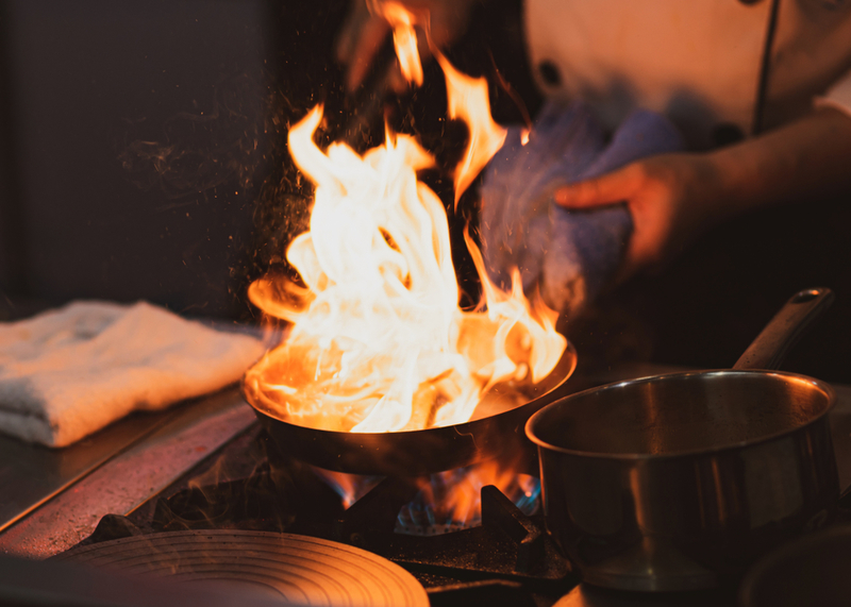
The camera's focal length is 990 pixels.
Work out whether the frying pan or the stainless steel saucepan is the more distant one. Tell me briefly.

The frying pan, it's more distant.

how far is the frying pan at pixel x=418, y=442 from the stainless steel saucepan at pixel x=689, y=466 in real life
Round it. Tell me briefly.

roughly 20 cm

camera distance: the surface at x=417, y=333 less than the surface at x=639, y=508?

nope

